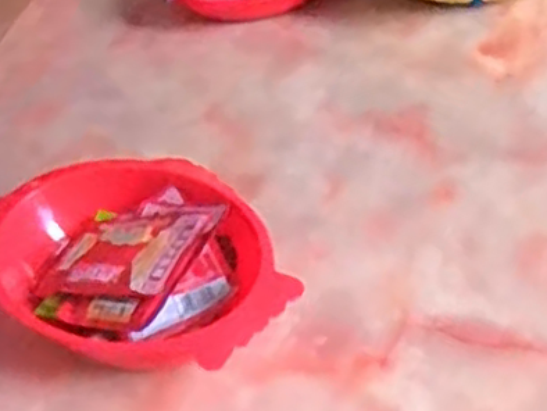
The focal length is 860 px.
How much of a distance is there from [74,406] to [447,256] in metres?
0.236

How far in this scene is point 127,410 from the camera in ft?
1.545

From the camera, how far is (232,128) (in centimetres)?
67.4

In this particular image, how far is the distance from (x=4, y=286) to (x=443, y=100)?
348mm

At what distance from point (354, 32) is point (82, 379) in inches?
15.98

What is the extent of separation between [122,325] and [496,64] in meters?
0.377

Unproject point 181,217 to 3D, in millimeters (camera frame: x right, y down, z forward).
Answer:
(-56, 7, 525)

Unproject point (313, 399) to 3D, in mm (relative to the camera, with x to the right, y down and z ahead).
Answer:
(21, 103, 462)

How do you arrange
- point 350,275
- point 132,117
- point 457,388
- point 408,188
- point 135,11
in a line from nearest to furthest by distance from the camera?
point 457,388 < point 350,275 < point 408,188 < point 132,117 < point 135,11

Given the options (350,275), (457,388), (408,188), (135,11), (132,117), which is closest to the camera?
(457,388)

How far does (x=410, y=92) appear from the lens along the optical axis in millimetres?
674

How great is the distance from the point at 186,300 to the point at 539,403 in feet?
0.635

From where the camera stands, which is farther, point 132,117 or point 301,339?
point 132,117

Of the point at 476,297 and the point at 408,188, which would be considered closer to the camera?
the point at 476,297

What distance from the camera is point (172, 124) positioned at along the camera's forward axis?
2.275 feet

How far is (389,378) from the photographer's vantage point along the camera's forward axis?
0.466m

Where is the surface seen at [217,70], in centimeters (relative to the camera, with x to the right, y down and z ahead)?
(-4.9, -11.8, 74.2)

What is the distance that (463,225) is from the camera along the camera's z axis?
0.544 m

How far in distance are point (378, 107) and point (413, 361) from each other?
0.251 m

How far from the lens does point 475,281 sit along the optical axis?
50.8cm

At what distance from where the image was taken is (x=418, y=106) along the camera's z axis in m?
0.659

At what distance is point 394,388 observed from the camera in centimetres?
46.1

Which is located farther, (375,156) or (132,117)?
(132,117)
